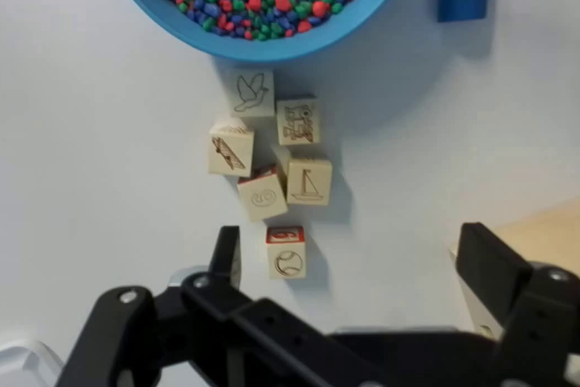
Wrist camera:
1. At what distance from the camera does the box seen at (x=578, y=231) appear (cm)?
~32.2 cm
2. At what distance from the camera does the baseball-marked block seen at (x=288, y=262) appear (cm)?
~30.9 cm
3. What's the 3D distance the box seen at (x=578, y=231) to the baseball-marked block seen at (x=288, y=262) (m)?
~0.230 m
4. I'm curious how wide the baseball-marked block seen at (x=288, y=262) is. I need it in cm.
~2.9 cm
